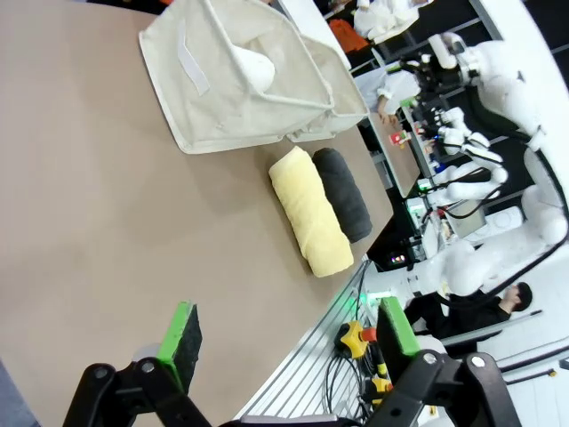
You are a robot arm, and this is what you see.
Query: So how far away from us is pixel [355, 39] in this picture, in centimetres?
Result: 273.4 centimetres
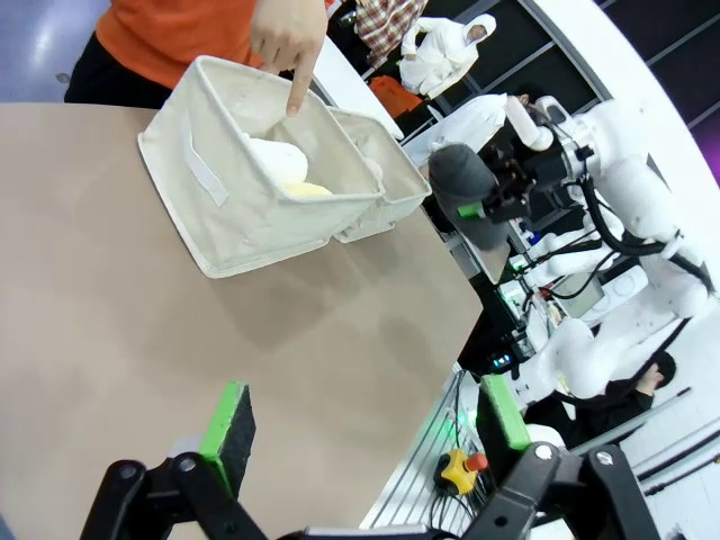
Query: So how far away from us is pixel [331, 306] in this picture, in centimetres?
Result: 58.2 centimetres
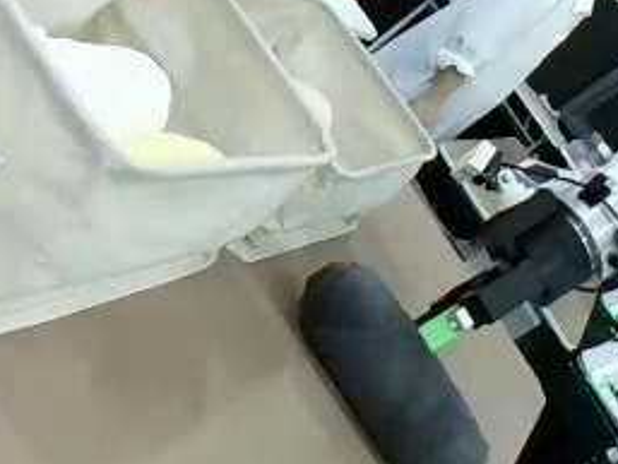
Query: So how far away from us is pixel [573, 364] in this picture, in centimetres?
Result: 197.1 centimetres
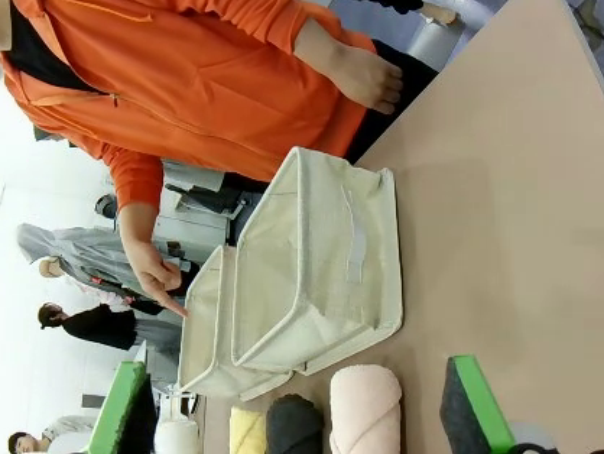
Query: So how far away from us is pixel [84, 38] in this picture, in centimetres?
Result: 64.4 centimetres
